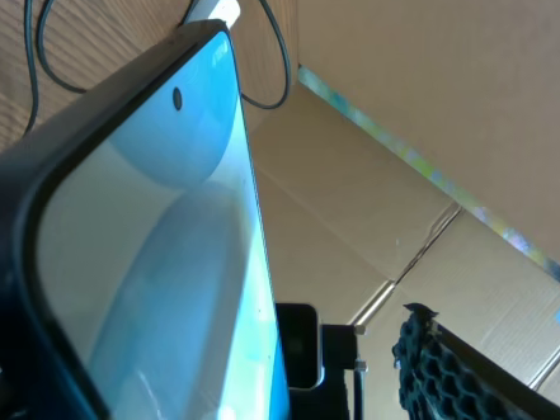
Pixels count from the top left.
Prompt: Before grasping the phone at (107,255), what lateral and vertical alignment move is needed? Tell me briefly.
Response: It needs 1.4 cm left and 4.5 cm up.

